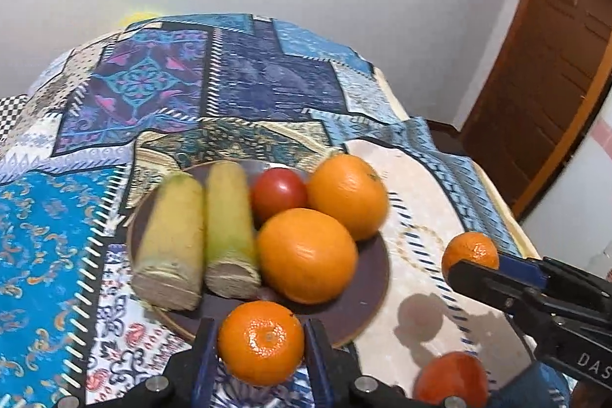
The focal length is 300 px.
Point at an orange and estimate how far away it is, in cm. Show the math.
Position in the image: (307, 253)
Endpoints: (263, 225), (348, 283)
Size in pixels = sqrt((348 - 263)^2 + (283 - 225)^2) = 103 px
True size ≈ 6.3 cm
Distance from the camera = focal length * true size / size in pixels = 300 * 6.3 / 103 = 18.3 cm
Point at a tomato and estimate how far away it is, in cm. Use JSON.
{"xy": [455, 373], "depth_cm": 14.5}
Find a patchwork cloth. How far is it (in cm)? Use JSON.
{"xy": [20, 311], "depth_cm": 15.6}
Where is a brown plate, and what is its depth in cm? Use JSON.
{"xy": [345, 315], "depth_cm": 18.8}
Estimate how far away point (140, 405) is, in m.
0.066
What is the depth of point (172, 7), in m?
0.907
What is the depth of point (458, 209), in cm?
26.6
